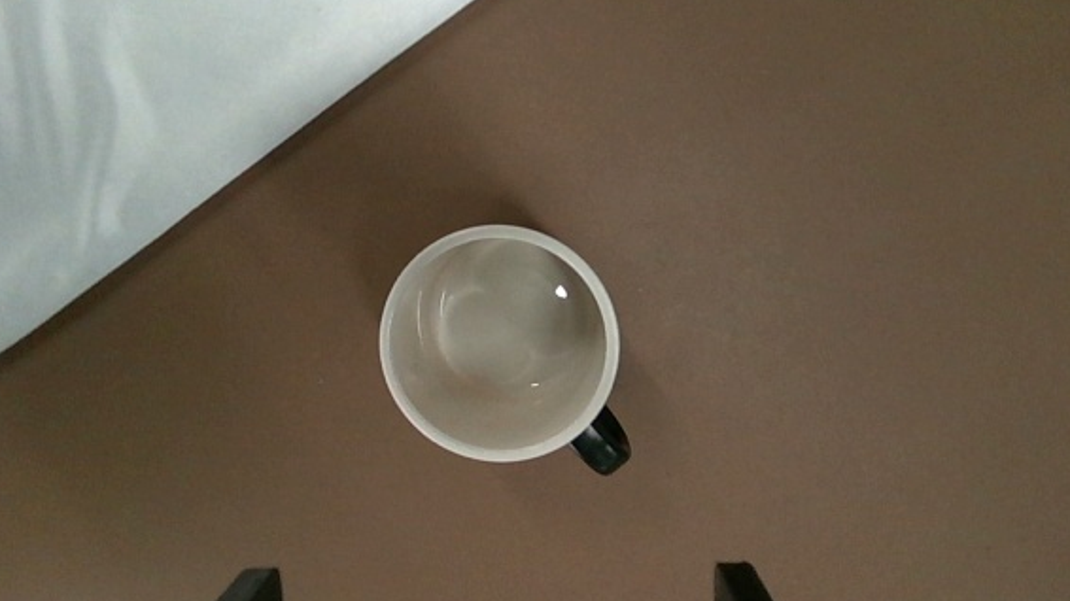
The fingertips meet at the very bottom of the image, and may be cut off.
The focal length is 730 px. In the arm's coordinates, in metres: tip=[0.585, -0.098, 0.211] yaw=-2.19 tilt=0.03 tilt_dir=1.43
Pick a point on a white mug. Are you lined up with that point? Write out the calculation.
White mug: pixel (498, 344)
Spot straight below the gripper: (536, 372)
Error right in the image ≈ -0.019 m
Error up in the image ≈ 0.015 m
Image right, in the arm's axes = (cos(yaw), sin(yaw)) = (cos(-2.19), sin(-2.19)) = (-0.580, -0.814)
Image up, in the arm's axes = (-sin(yaw), cos(yaw)) = (0.814, -0.580)
Move = error right * image right + error up * image up = -0.019 * (-0.580, -0.814) + 0.015 * (0.814, -0.580) = (0.023, 0.007) m
Target = tip + move = (0.585, -0.098) + (0.023, 0.007) = (0.608, -0.091) m
Length of the move = sqrt(0.023^2 + 0.007^2) = 0.024 m
Lined up (within 0.02 m)? 0.024 >= 0.02, so no
